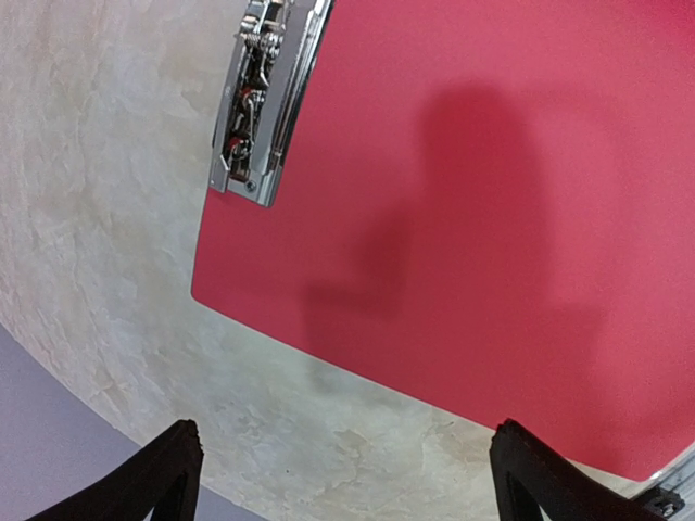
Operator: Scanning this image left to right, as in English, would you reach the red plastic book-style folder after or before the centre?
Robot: after
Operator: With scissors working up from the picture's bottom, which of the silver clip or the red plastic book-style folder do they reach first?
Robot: the red plastic book-style folder
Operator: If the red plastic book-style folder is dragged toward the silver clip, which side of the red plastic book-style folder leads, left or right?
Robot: left
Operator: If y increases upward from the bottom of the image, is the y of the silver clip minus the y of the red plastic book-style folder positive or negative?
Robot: positive
